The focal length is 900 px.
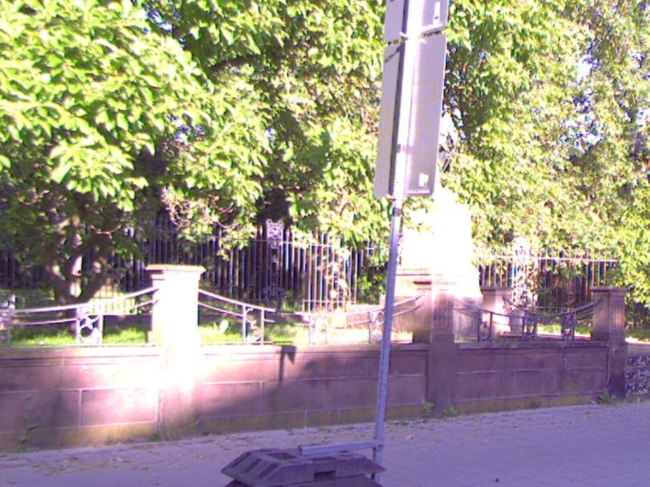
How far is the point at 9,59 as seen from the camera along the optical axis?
6375 millimetres

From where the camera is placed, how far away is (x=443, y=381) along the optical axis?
381 inches

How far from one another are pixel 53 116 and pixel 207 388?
9.77 ft

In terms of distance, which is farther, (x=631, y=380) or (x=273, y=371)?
(x=631, y=380)

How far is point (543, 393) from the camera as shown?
415 inches

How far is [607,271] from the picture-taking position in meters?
19.6

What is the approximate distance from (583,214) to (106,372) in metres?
29.6

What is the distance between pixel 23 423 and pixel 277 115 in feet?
16.9

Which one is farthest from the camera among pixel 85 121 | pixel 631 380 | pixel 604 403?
pixel 631 380

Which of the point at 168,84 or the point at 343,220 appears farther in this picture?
the point at 343,220

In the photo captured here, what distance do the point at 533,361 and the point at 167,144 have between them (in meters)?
5.38

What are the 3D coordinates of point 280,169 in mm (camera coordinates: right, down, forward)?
(-502, -837, 11058)

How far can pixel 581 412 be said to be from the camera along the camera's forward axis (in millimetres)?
9999

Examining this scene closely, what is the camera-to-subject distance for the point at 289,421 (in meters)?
8.73

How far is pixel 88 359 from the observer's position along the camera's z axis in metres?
7.76

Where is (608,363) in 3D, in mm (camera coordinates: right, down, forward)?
(3676, 1505, 11197)

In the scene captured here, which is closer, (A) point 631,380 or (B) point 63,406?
(B) point 63,406

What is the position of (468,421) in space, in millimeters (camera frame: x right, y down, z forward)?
(1489, 1783, 9142)

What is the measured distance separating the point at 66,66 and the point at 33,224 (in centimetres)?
445

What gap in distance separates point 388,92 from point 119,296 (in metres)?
3.51

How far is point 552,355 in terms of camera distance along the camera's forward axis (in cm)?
1067

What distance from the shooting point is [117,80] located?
6.21m

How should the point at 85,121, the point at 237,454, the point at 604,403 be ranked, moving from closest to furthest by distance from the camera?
the point at 85,121, the point at 237,454, the point at 604,403
